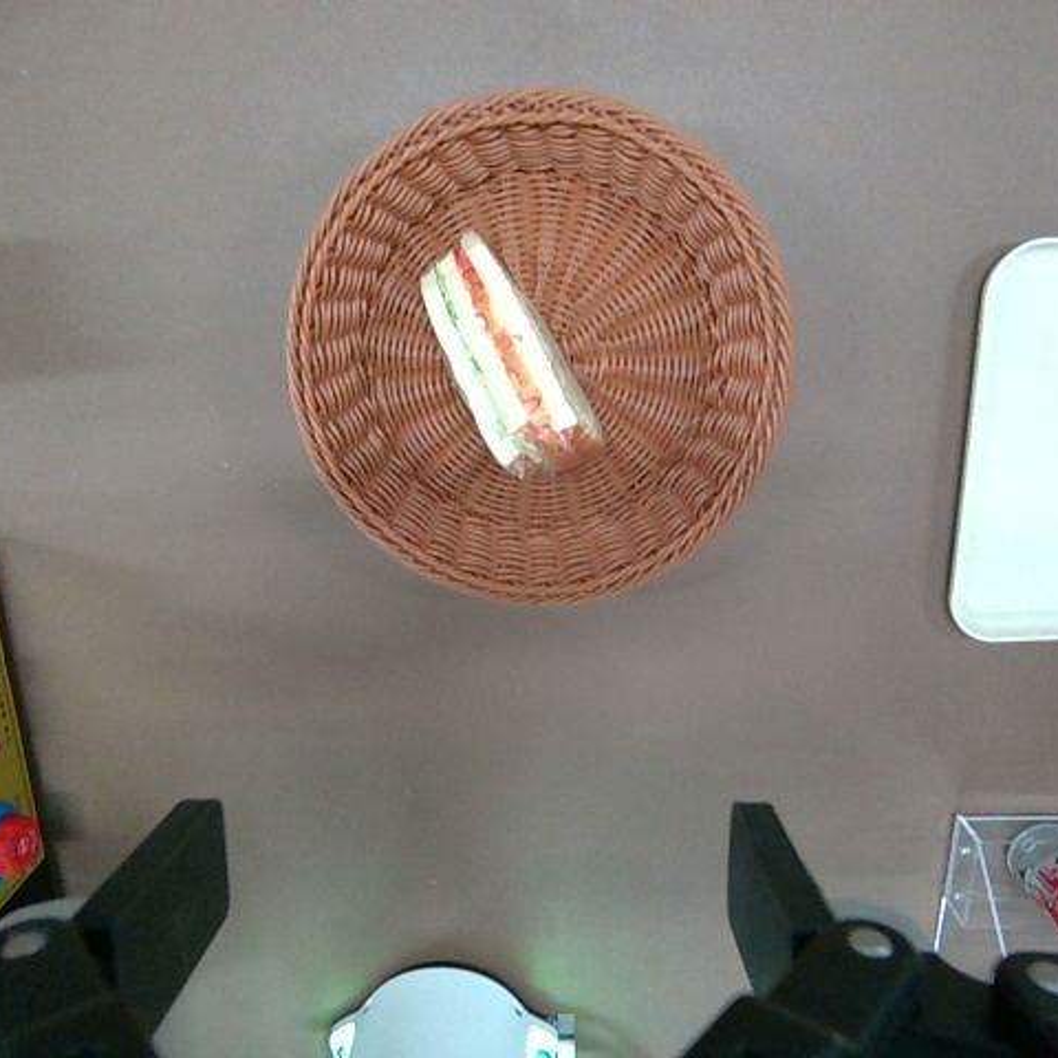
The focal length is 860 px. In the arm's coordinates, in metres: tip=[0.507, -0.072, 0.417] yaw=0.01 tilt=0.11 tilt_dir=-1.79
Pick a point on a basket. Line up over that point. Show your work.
Basket: at (642, 254)
Going straight down, the gripper lands at: (541, 451)
Gap right in the picture ≈ 0.062 m
Gap up in the picture ≈ 0.123 m
Picture right, in the arm's axes = (cos(yaw), sin(yaw)) = (cos(0.01), sin(0.01)) = (1.000, 0.010)
Picture up, in the arm's axes = (-sin(yaw), cos(yaw)) = (-0.010, 1.000)
Move = gap right × picture right + gap up × picture up = 0.062 × (1.000, 0.010) + 0.123 × (-0.010, 1.000) = (0.061, 0.124) m
Goal = tip + move = (0.507, -0.072) + (0.061, 0.124) = (0.568, 0.052) m
Length of the move = √(0.061² + 0.124²) = 0.138 m
Already lined up (within 0.02 m)? 0.138 ≥ 0.02, so no
